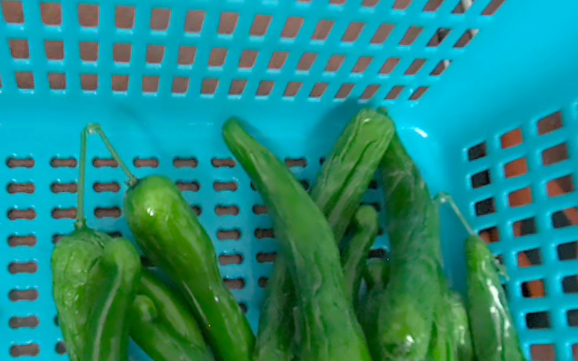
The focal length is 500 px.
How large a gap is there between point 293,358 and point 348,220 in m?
0.055

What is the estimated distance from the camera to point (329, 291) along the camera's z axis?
0.165 metres

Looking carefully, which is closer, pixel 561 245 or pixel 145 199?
pixel 145 199

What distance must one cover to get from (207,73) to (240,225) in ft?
0.179

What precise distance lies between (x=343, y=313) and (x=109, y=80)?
0.350 ft

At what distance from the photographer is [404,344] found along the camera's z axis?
151 millimetres

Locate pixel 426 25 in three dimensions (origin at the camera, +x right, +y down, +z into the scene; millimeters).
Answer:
(42, -46, 185)

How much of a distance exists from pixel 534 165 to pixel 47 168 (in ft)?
0.575

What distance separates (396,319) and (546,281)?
2.80 inches

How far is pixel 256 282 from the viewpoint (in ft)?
0.631

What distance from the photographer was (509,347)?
0.190 meters

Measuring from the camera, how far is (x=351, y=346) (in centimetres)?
15.2

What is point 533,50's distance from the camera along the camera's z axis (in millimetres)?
198

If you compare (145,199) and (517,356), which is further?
(517,356)

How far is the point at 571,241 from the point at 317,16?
112 mm

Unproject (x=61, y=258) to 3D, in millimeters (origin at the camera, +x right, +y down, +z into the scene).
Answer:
(-70, 23, 145)

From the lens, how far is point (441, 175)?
22.9 cm

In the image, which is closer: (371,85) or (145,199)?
(145,199)

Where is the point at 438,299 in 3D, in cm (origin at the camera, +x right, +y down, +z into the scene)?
(5.1, 4.1, 18.9)

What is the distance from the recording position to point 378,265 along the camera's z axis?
19.0 centimetres

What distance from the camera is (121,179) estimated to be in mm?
182
